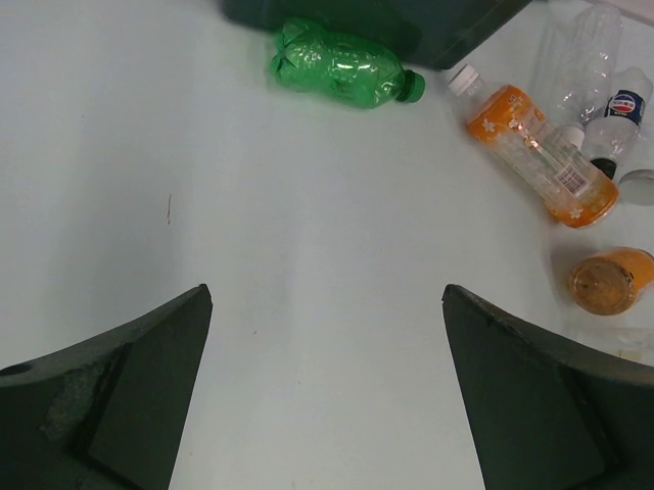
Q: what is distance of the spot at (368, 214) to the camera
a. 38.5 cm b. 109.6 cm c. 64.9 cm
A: a
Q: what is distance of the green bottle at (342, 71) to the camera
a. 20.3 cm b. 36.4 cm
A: b
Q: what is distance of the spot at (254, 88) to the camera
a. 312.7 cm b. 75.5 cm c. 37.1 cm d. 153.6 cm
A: c
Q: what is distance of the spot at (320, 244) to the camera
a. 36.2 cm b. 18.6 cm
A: a
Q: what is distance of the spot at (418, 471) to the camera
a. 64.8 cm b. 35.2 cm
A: b
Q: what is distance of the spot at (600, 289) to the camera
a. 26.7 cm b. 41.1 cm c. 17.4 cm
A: b
